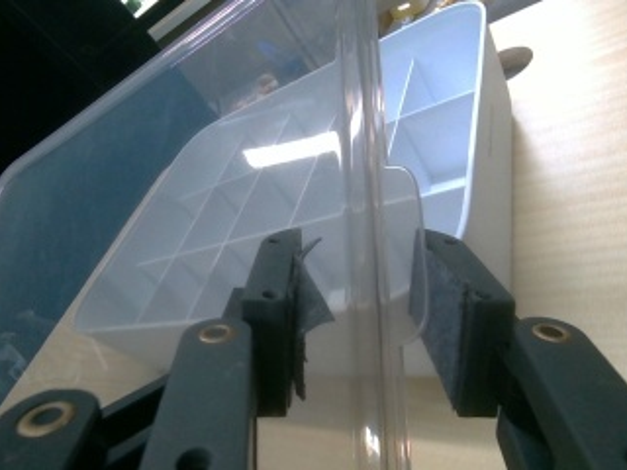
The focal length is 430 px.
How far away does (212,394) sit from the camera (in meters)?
0.05

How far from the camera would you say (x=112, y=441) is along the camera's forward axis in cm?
5.9

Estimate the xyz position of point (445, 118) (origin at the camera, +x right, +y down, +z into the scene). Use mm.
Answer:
(80, -70, 255)

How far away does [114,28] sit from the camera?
1.48 metres

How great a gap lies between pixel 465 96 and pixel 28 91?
1708 mm

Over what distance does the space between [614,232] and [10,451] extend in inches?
9.79

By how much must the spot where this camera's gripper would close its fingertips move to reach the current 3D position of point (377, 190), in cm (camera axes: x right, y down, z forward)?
(0.3, -1.6, -2.1)

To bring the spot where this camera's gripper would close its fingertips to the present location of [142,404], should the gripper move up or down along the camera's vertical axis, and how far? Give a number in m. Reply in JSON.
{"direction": "down", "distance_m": 0.019}

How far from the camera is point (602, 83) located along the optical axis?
0.911 ft

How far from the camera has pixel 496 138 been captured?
0.24m

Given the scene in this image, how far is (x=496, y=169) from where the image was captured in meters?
0.23

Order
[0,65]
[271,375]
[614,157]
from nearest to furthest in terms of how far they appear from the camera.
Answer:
1. [271,375]
2. [614,157]
3. [0,65]

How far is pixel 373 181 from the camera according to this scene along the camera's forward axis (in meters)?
0.09

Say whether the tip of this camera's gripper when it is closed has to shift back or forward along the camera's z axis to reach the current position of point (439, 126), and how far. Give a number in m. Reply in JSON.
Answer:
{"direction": "forward", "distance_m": 0.148}

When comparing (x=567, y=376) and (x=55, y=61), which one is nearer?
(x=567, y=376)

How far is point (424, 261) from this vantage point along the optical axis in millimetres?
88

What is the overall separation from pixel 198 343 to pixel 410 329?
4.4 cm

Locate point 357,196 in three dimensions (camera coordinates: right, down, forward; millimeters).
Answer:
(9, -8, 91)

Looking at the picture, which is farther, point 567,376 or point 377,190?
point 377,190

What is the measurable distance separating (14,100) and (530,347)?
73.01 inches

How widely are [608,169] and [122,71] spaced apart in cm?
166.4

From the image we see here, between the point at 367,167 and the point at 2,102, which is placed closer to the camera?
the point at 367,167

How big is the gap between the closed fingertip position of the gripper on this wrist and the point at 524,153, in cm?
21.8

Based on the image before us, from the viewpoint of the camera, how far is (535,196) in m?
0.25

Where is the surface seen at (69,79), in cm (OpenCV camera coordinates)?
(-86.6, -55.4, 151.4)

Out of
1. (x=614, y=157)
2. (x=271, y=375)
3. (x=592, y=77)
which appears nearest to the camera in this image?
(x=271, y=375)

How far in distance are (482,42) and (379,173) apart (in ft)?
0.62
